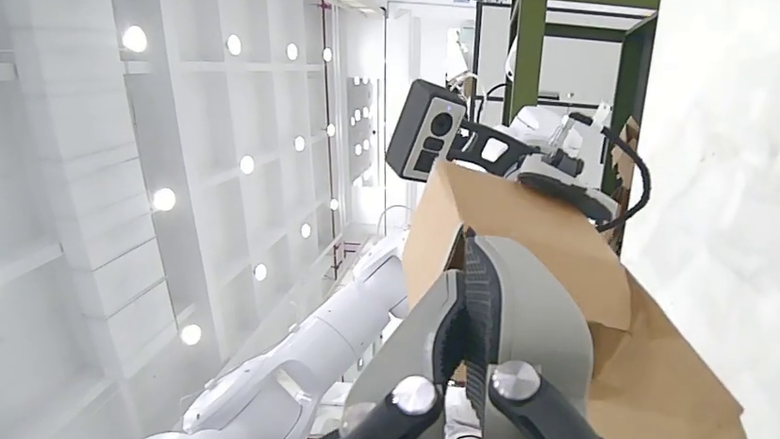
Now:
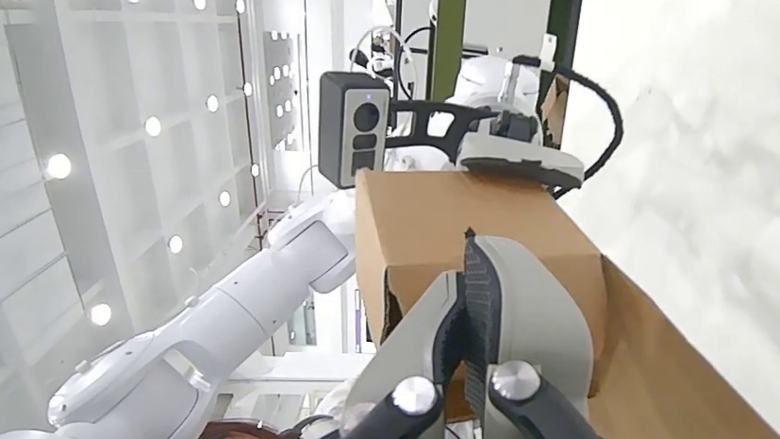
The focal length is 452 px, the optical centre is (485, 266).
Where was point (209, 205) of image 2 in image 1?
[292, 236]
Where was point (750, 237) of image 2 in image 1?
out of view
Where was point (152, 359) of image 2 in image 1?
[264, 376]
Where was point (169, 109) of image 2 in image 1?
[261, 149]
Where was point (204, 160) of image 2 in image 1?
[289, 194]
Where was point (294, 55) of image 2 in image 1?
[374, 98]
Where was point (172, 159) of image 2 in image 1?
[261, 193]
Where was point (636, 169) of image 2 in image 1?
[701, 221]
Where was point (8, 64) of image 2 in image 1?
[126, 108]
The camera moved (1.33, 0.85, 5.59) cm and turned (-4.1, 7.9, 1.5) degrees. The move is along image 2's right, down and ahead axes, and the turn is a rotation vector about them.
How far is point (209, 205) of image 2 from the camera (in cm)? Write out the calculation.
In image 1: (292, 236)
Lens distortion: small
Corrected for the turn = (292, 236) rotated by (4.1, -7.9, -1.5) degrees = (210, 206)
Shift in x = 210 - 209 = 1 px, too small to triangulate
Estimated depth: about 610.6 cm
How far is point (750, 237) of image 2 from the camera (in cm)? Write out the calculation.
In image 1: out of view, so can't triangulate
Estimated depth: about 30.7 cm
